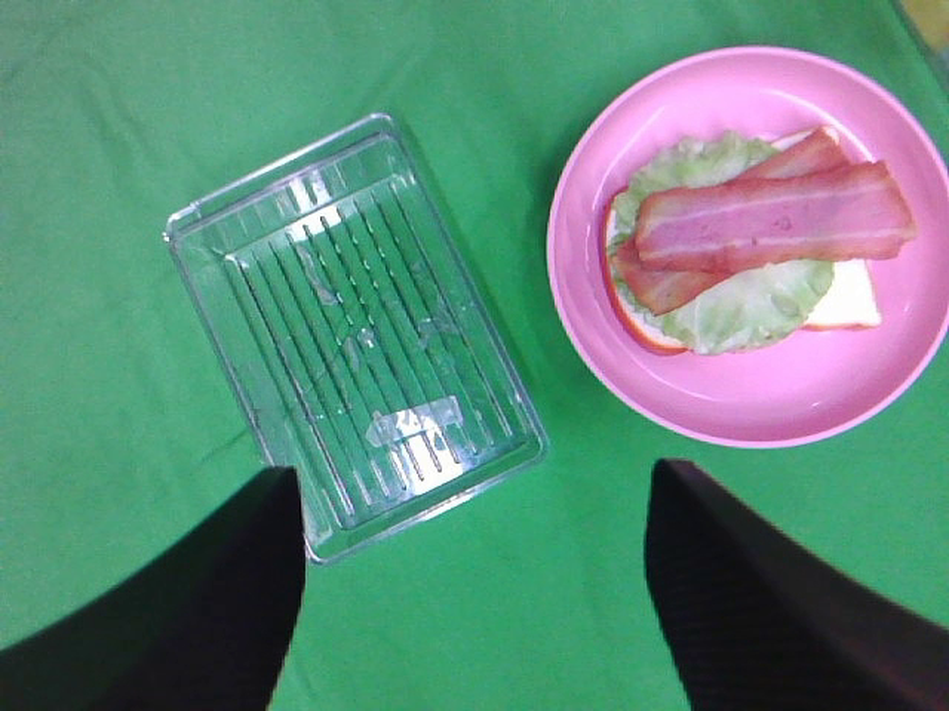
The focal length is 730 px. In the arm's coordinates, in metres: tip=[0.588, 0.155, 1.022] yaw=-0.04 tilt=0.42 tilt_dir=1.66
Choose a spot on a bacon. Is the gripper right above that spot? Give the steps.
Bacon: at (841, 214)
Spot straight below the gripper: (490, 405)
Offset right in the image ≈ 0.179 m
Offset up in the image ≈ 0.103 m
Image right, in the arm's axes = (cos(yaw), sin(yaw)) = (cos(-0.04), sin(-0.04)) = (0.999, -0.040)
Image up, in the arm's axes = (-sin(yaw), cos(yaw)) = (0.040, 0.999)
Move = offset right × image right + offset up × image up = 0.179 × (0.999, -0.040) + 0.103 × (0.040, 0.999) = (0.183, 0.096) m
New position = tip + move = (0.588, 0.155) + (0.183, 0.096) = (0.771, 0.251) m
Distance to move = √(0.183² + 0.096²) = 0.207 m
Lined up (within 0.02 m)? 0.207 ≥ 0.02, so no
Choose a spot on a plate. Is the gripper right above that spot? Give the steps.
Plate: at (798, 391)
Spot straight below the gripper: (490, 405)
Offset right in the image ≈ 0.167 m
Offset up in the image ≈ 0.011 m
Image right, in the arm's axes = (cos(yaw), sin(yaw)) = (cos(-0.04), sin(-0.04)) = (0.999, -0.040)
Image up, in the arm's axes = (-sin(yaw), cos(yaw)) = (0.040, 0.999)
Move = offset right × image right + offset up × image up = 0.167 × (0.999, -0.040) + 0.011 × (0.040, 0.999) = (0.167, 0.004) m
New position = tip + move = (0.588, 0.155) + (0.167, 0.004) = (0.755, 0.159) m
Distance to move = √(0.167² + 0.004²) = 0.167 m
Lined up (within 0.02 m)? 0.167 ≥ 0.02, so no
